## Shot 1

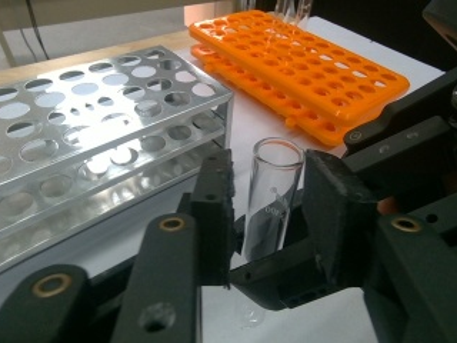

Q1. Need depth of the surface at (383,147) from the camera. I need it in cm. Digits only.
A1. 11.2

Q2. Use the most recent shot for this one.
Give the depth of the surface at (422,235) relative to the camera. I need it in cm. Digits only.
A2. 6.4

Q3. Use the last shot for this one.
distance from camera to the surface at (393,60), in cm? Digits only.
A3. 46.7

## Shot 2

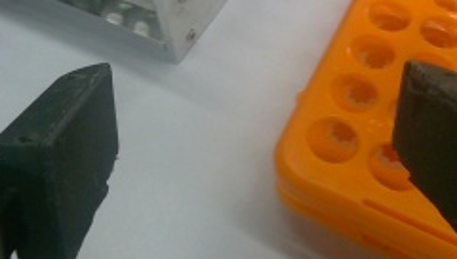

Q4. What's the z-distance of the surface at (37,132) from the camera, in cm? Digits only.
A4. 7.2

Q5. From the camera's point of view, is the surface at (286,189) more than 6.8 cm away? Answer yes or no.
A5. yes

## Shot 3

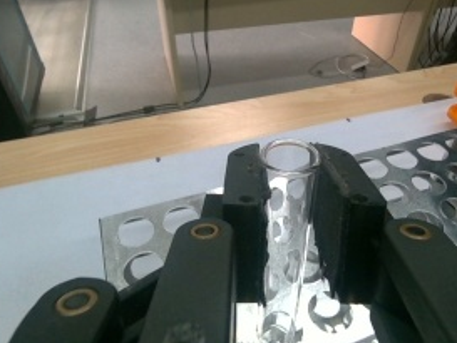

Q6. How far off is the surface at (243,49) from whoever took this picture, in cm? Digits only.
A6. 203.3

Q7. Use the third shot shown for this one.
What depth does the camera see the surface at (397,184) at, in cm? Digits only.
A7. 20.2

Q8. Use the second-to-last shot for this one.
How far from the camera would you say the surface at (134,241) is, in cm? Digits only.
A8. 18.6

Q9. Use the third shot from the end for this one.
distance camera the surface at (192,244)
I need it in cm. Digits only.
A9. 6.7

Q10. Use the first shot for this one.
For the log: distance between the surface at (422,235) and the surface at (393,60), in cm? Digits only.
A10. 49.1

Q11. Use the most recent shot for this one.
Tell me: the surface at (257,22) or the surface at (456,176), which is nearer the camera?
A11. surface at (456,176)

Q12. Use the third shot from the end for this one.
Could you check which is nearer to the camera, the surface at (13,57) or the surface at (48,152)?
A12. surface at (48,152)

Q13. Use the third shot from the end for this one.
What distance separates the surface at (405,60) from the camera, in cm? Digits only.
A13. 47.0

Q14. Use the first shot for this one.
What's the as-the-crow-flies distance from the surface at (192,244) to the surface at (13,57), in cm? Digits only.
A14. 167.5

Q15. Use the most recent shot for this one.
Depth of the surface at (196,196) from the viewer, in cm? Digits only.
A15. 20.2

